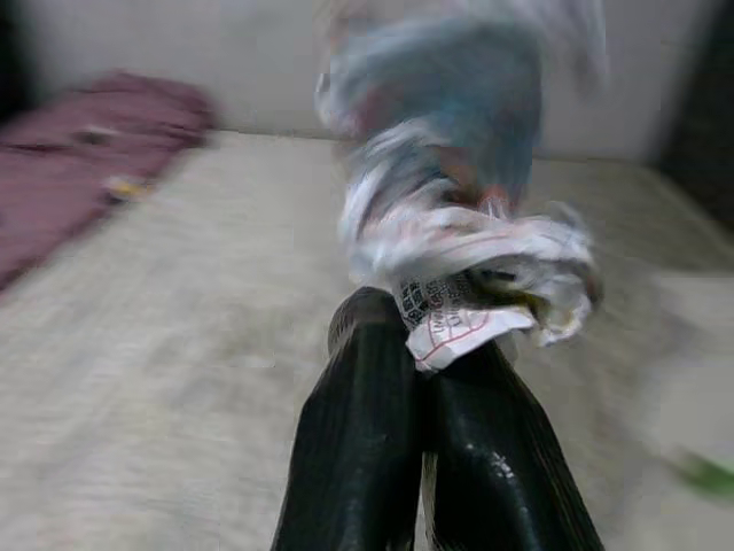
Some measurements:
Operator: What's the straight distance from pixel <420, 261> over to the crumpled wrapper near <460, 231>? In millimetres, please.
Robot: About 8 mm.
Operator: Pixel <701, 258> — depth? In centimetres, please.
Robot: Approximately 84.9 cm.
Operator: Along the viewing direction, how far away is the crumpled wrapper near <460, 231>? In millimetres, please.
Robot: That's 70 mm.
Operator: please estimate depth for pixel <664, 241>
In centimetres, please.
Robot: Roughly 89.2 cm.
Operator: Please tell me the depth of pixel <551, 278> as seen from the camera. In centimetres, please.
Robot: Looks like 6.7 cm.
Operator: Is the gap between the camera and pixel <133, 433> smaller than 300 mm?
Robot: no
